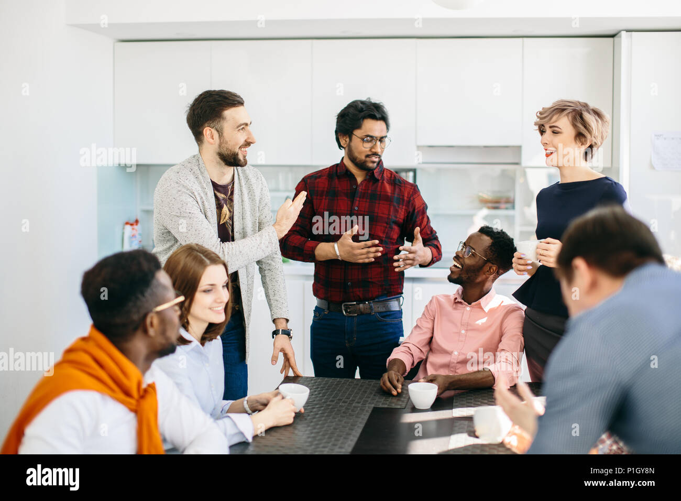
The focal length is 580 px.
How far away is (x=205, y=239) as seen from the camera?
2.04 m

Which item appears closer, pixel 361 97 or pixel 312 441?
pixel 312 441

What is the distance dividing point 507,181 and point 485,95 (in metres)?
0.75

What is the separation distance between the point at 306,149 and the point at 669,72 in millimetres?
2297

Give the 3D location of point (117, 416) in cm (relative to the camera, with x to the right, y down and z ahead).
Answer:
(-45, 33, 116)

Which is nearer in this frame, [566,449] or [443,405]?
[566,449]

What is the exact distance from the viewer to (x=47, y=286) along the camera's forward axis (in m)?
3.39

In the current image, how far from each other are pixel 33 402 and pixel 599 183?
6.03ft

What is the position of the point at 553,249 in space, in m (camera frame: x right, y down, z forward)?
(0.69, 0.00, 1.87)

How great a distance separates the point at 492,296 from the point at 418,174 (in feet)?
7.29

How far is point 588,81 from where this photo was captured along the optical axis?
368 centimetres

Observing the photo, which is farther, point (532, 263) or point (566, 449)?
point (532, 263)

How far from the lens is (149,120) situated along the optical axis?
404 centimetres

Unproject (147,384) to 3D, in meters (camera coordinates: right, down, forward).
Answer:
(-0.42, 0.29, 1.26)

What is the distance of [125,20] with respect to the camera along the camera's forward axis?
3619mm

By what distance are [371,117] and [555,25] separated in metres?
1.70

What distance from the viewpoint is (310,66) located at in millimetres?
3865

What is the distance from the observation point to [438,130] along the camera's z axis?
3838 mm

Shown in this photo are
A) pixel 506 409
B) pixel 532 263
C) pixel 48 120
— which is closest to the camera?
pixel 506 409

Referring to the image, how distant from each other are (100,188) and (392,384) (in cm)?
291

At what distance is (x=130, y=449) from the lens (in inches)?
46.9

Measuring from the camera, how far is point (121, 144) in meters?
4.07

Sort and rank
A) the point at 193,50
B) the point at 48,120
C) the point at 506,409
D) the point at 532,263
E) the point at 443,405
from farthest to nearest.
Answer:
the point at 193,50
the point at 48,120
the point at 532,263
the point at 443,405
the point at 506,409
